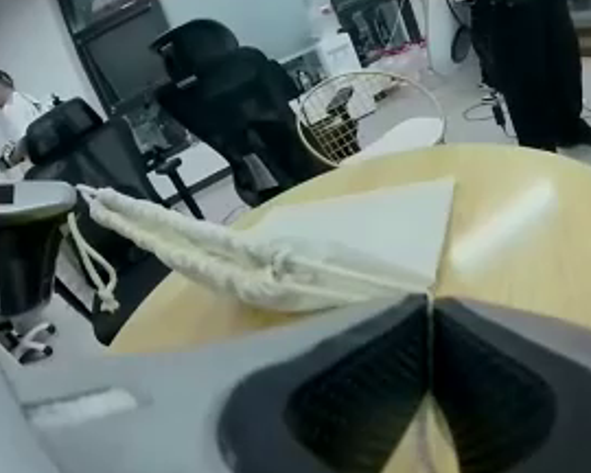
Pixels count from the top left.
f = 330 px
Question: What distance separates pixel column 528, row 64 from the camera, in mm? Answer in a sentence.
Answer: Pixel column 528, row 64 appears at a camera distance of 886 millimeters.

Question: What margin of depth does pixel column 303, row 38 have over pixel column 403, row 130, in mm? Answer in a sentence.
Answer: Relative to the camera, pixel column 303, row 38 is deeper than pixel column 403, row 130 by 2151 millimeters.

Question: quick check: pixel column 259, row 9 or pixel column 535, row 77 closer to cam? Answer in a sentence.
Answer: Of pixel column 535, row 77 and pixel column 259, row 9, the one nearer the lens is pixel column 535, row 77.

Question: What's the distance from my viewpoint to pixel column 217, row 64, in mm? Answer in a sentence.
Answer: Pixel column 217, row 64 lies at roughly 1031 millimeters from the camera.

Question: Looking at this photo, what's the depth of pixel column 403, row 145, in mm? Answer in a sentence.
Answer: From the viewpoint of this photo, pixel column 403, row 145 is 1116 millimeters away.

